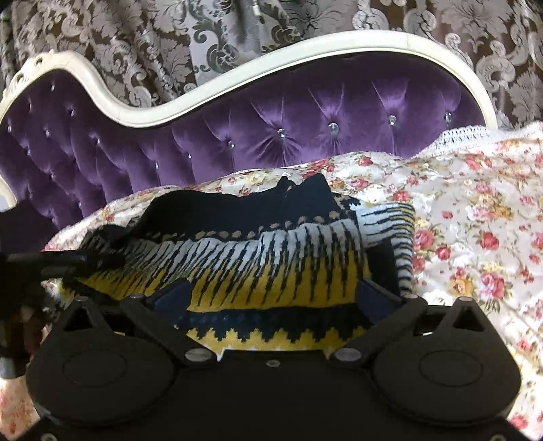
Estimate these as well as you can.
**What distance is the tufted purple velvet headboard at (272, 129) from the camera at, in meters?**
0.382 m.

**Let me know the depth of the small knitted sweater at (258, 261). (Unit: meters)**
0.200 m.

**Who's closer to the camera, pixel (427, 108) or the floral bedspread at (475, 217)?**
The floral bedspread at (475, 217).

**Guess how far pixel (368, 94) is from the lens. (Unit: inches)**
12.5 in.

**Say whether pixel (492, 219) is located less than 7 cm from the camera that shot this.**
Nope.

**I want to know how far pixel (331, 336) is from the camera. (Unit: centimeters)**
13.9 cm.

